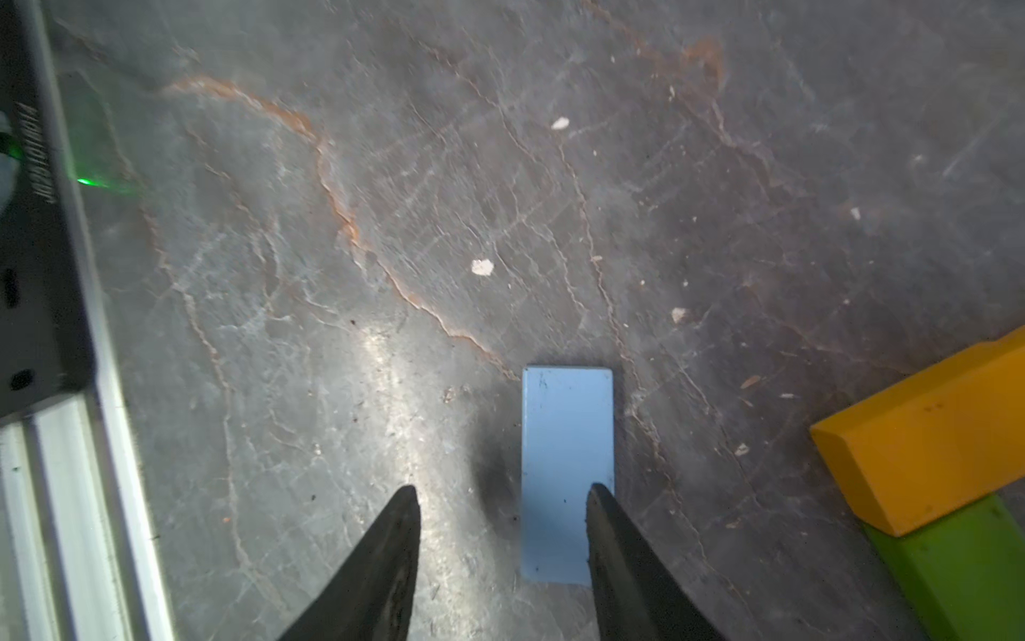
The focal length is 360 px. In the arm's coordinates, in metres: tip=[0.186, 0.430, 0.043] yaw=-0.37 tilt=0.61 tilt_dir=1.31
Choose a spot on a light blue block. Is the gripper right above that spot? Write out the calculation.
Light blue block: at (565, 443)
Going straight down, the gripper lands at: (513, 477)
Error right in the image ~ 0.017 m
Error up in the image ~ 0.014 m
Image right, in the arm's axes = (cos(yaw), sin(yaw)) = (cos(-0.37), sin(-0.37)) = (0.932, -0.362)
Image up, in the arm's axes = (-sin(yaw), cos(yaw)) = (0.362, 0.932)
Move = error right * image right + error up * image up = 0.017 * (0.932, -0.362) + 0.014 * (0.362, 0.932) = (0.021, 0.007) m
New position = tip + move = (0.186, 0.430) + (0.021, 0.007) = (0.207, 0.437) m
Distance to move = sqrt(0.021**2 + 0.007**2) = 0.022 m
Lined up (within 0.02 m)? 0.022 >= 0.02, so no
